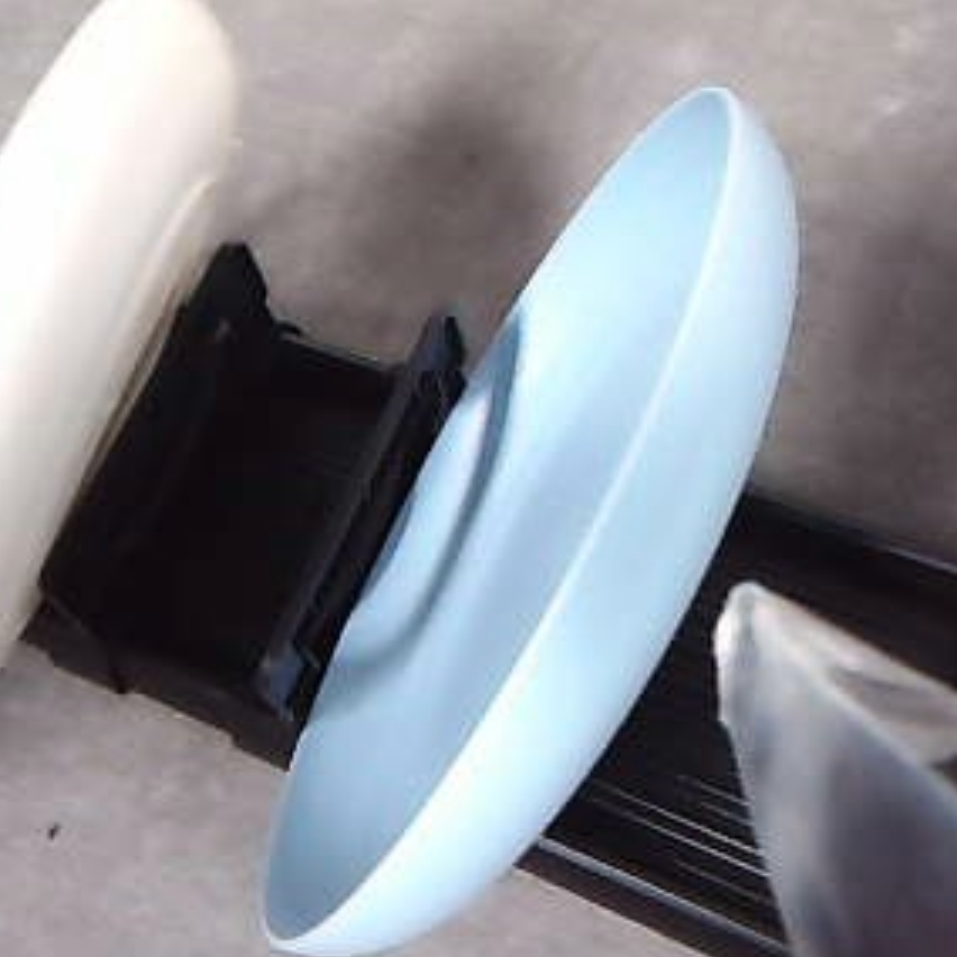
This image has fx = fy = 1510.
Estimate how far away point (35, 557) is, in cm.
31.6
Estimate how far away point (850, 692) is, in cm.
11.0
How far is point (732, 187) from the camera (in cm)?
25.7
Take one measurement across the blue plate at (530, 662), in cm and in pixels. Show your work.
Physical span ~ 16.3 cm
Opposite edges: (353, 952), (756, 125)
Apparent span = sqrt((756 - 353)**2 + (952 - 125)**2) = 920 px
